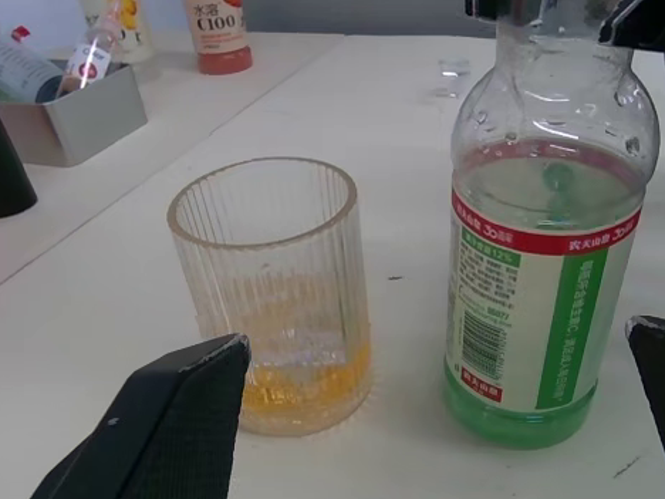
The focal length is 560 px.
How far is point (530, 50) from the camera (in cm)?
15.6
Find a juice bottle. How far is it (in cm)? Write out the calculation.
Pixel: (212, 0)
Edges: (188, 16), (242, 4)
Apparent size = sqrt((242 - 188)^2 + (16 - 4)^2) = 55 px
Actual size: about 6.0 cm
Distance = focal length * actual size / apparent size = 560 * 6.0 / 55 = 61.1 cm
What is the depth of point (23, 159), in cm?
46.7
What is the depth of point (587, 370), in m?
0.206
